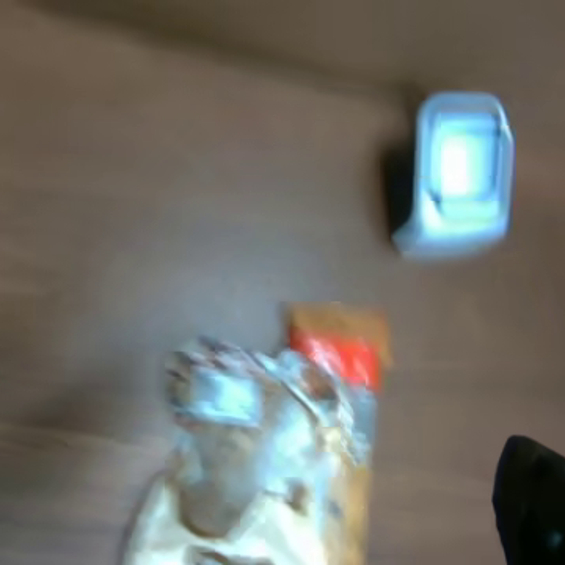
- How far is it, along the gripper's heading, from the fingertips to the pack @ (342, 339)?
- 324 millimeters
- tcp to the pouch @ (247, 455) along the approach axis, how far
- 262 millimeters
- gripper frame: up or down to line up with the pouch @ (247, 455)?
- down
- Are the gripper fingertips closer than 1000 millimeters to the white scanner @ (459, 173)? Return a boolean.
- true
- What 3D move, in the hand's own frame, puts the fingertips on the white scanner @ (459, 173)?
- 215 millimeters to the right, 38 millimeters down, 380 millimeters forward
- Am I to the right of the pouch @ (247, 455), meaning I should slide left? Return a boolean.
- false
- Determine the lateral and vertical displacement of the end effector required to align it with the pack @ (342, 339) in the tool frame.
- 114 millimeters to the right, 177 millimeters down
